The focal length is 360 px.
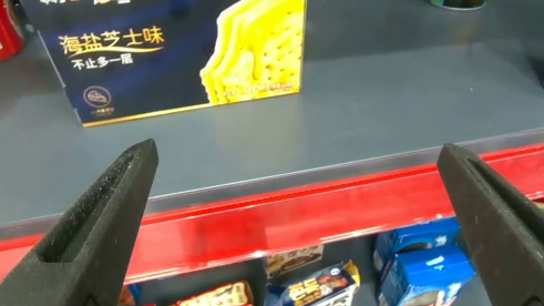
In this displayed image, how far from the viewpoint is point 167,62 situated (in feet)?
0.747

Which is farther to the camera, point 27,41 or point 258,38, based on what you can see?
point 27,41

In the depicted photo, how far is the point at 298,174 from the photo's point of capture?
207 millimetres

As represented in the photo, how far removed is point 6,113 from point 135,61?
0.111 meters

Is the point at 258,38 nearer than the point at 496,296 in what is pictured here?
No

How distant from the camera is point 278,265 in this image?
22.34 inches

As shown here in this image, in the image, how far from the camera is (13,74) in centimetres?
28.8

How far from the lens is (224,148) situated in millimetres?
224

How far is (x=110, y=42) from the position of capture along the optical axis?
0.211m

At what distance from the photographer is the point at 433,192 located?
226 millimetres

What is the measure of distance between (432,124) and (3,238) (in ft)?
0.843

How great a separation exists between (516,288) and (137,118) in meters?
0.227

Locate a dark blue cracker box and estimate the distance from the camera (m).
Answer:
[181, 42], 0.222 m

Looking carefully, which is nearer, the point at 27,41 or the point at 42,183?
the point at 42,183

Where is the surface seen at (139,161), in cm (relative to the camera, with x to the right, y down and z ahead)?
(-4.0, 0.3, 10.9)

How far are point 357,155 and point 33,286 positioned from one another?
17.8 cm

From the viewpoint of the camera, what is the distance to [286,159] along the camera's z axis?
215 millimetres

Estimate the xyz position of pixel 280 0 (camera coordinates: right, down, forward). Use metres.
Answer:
(0.006, -0.090, 0.221)
